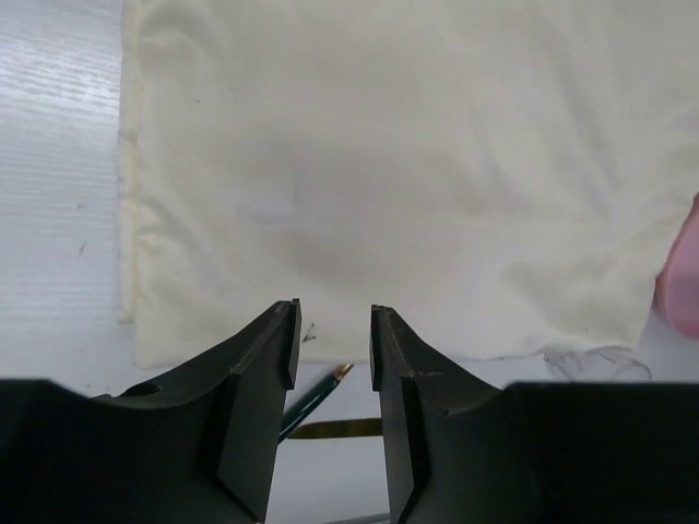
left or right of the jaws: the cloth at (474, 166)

right

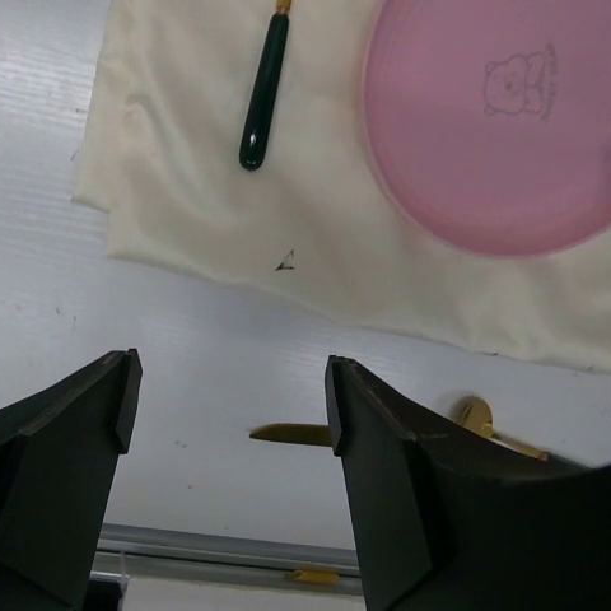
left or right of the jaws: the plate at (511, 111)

right

